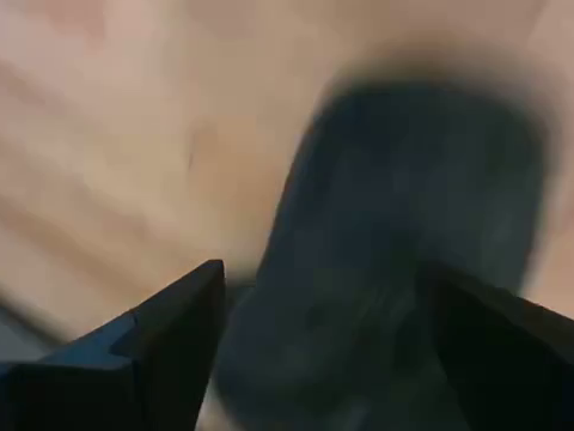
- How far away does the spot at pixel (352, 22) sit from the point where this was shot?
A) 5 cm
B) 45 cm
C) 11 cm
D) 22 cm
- D
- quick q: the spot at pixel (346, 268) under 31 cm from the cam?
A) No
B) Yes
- B
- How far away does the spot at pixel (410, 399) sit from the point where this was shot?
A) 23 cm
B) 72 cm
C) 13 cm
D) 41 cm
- A
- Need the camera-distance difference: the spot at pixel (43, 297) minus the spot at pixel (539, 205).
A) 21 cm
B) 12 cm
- B
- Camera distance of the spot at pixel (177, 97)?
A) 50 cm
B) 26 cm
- B
